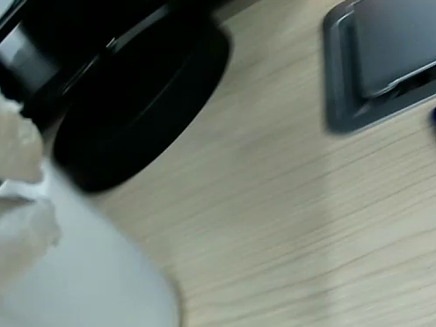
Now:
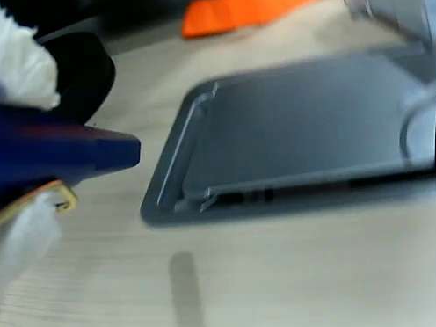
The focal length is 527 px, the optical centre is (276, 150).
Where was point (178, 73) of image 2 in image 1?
[302, 11]
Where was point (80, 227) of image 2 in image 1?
[259, 168]
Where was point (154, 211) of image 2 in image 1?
[342, 121]
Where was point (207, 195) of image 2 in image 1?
[393, 88]
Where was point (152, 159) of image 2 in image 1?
[311, 85]
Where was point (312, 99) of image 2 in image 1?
out of view
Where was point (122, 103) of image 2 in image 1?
[253, 53]
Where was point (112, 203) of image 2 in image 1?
[287, 133]
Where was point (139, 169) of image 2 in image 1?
[304, 95]
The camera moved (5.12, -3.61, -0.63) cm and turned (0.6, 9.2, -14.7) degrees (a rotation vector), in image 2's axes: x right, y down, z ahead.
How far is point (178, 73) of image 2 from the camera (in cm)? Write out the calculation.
In image 1: (302, 11)
Lens distortion: too large to triangulate
Depth by eye ≈ 34.2 cm
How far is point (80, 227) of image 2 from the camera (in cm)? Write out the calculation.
In image 1: (259, 168)
Lens distortion: too large to triangulate
Depth by eye ≈ 25.0 cm
